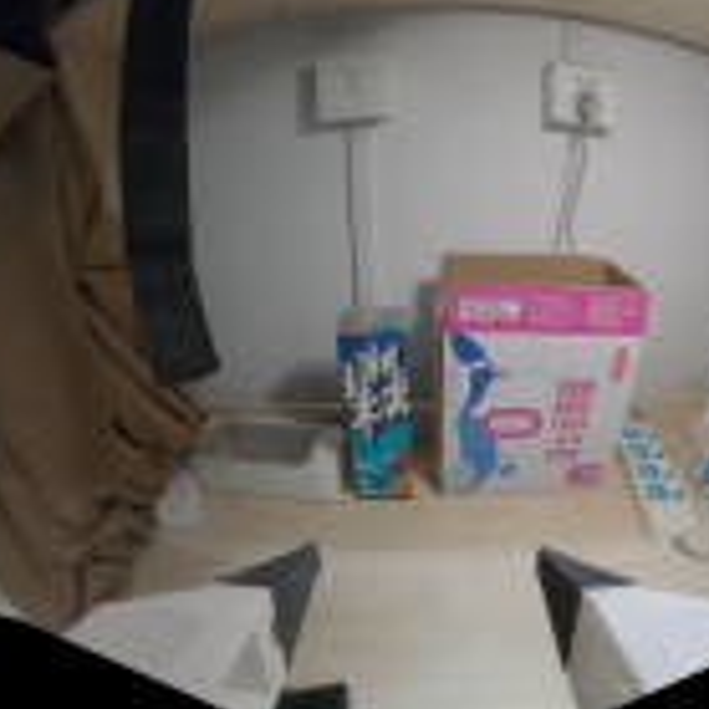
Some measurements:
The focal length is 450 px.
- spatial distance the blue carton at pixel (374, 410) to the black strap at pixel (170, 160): 32.9 cm
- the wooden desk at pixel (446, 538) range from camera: 48.4 cm
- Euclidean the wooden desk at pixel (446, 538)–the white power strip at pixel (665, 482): 29.4 cm
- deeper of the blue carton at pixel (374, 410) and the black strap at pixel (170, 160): the blue carton
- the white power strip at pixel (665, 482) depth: 45.1 cm
